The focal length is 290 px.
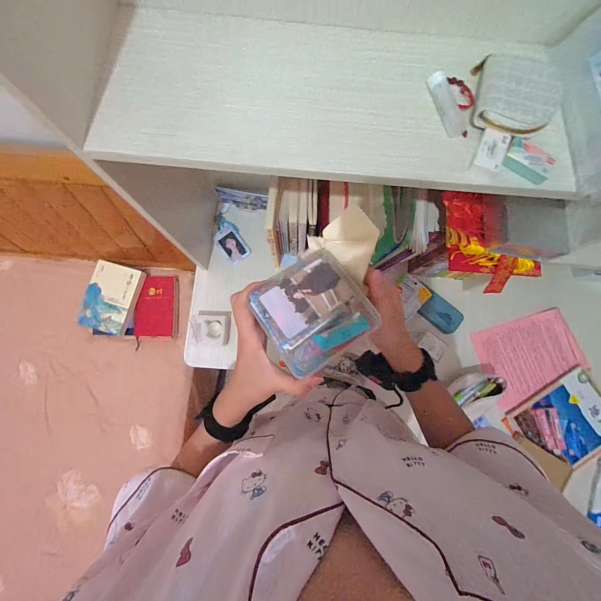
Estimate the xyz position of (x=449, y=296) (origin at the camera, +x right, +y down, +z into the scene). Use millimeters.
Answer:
(432, -12, 826)

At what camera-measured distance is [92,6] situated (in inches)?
12.42

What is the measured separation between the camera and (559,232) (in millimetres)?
507

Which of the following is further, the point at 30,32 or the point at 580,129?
the point at 580,129

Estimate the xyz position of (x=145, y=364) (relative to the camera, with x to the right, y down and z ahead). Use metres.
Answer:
(-0.569, 0.233, 1.050)

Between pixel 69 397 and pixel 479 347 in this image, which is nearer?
pixel 479 347

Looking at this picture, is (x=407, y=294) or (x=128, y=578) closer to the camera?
(x=128, y=578)

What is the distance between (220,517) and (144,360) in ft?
3.164

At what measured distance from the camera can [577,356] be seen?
2.507ft

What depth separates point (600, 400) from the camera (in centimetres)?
72.9

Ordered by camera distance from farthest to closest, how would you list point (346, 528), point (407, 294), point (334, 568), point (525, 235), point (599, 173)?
point (407, 294) → point (525, 235) → point (599, 173) → point (346, 528) → point (334, 568)

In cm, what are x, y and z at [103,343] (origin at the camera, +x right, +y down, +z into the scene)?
(-70.9, 15.4, 102.8)

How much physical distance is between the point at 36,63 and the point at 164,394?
99.3cm

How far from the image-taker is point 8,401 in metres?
1.412

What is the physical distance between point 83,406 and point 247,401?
102.9 centimetres

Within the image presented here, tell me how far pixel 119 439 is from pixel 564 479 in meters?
1.327

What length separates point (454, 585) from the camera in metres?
0.167

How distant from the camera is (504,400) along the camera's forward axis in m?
0.744

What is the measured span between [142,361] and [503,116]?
117.0 cm

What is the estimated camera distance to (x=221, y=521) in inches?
8.97

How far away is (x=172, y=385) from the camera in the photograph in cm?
105.4

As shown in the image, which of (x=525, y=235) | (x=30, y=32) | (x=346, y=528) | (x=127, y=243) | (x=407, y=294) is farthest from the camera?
(x=127, y=243)

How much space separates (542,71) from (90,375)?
136.5cm
